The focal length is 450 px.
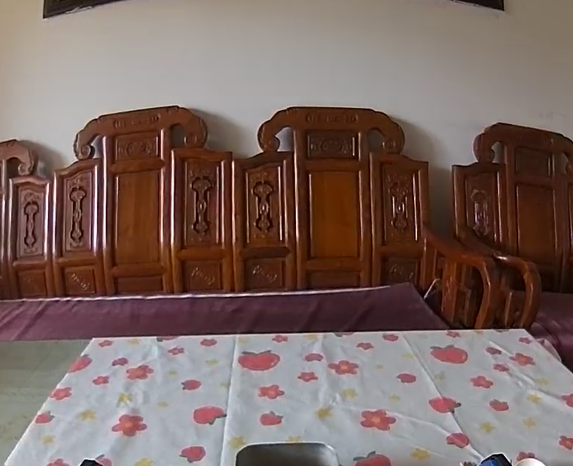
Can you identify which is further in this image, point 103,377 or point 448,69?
point 448,69

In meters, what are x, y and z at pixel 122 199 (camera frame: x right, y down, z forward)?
(-0.598, -0.142, 1.577)

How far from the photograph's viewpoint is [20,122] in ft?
5.200

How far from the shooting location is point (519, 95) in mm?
1581

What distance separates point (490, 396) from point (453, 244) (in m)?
0.704

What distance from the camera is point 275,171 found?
5.202 ft

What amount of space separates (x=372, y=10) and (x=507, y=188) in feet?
2.755

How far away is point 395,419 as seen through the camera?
2.042ft

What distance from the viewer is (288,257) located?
5.126ft

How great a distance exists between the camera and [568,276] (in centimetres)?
155.1

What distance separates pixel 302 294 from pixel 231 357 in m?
0.672

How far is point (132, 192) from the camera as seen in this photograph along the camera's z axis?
1.577m

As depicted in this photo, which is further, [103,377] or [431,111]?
[431,111]

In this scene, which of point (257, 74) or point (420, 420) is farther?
point (257, 74)

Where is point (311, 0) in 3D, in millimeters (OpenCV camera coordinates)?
(88, -890, 1533)

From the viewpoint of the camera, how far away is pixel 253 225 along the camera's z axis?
1.572 meters

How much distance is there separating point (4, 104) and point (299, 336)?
1.581 meters
